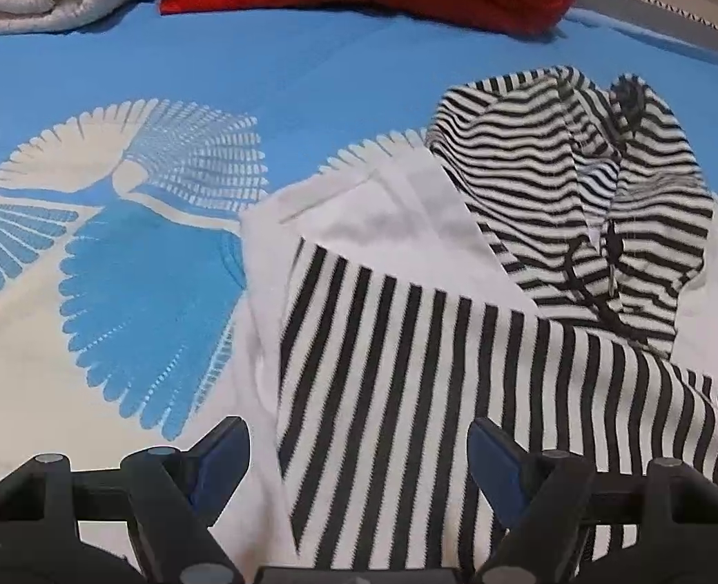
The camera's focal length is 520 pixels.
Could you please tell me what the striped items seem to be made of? Soft knitted fabric
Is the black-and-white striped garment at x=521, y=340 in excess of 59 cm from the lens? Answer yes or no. no
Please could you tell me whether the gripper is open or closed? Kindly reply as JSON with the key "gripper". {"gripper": "open"}
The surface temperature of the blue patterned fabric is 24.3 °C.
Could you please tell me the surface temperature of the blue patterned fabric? 24.3 °C
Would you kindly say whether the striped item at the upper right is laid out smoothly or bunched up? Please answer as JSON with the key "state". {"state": "bunched up"}
